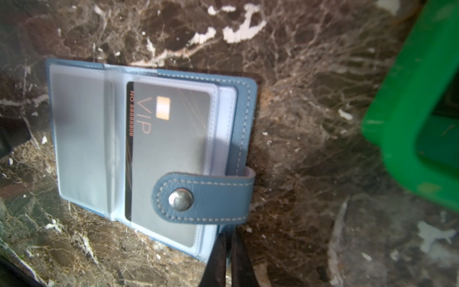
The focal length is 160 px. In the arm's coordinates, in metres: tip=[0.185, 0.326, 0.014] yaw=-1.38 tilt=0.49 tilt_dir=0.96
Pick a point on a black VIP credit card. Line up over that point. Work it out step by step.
Black VIP credit card: at (172, 149)
Going straight down, the gripper lands at: (228, 236)
Error right in the picture ≈ -0.029 m
Error up in the picture ≈ 0.049 m
Picture right, in the arm's axes = (cos(yaw), sin(yaw)) = (cos(-1.38), sin(-1.38)) = (0.190, -0.982)
Picture up, in the arm's axes = (-sin(yaw), cos(yaw)) = (0.982, 0.190)
Move = error right × picture right + error up × picture up = -0.029 × (0.190, -0.982) + 0.049 × (0.982, 0.190) = (0.043, 0.038) m
New position = tip + move = (0.185, 0.326) + (0.043, 0.038) = (0.228, 0.364) m
Distance to move = √(0.043² + 0.038²) = 0.057 m
Lined up before the move (within 0.02 m)? 0.057 ≥ 0.02, so no
